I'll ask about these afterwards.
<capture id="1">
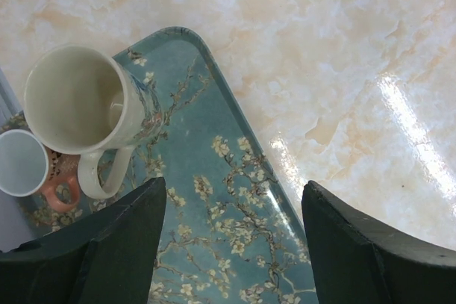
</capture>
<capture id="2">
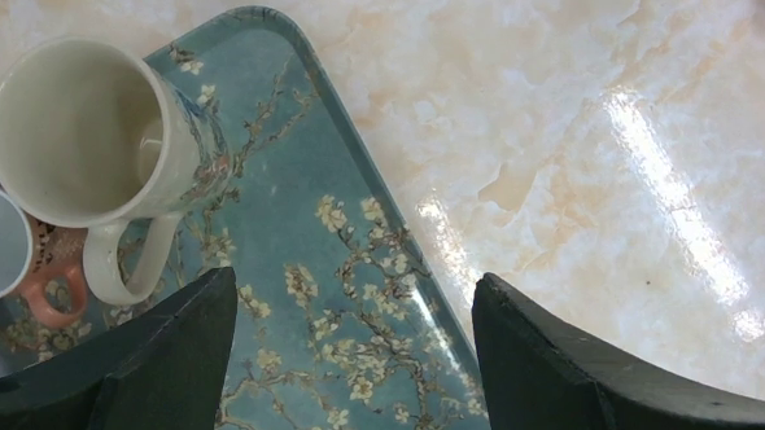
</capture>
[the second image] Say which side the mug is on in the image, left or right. left
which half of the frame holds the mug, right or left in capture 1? left
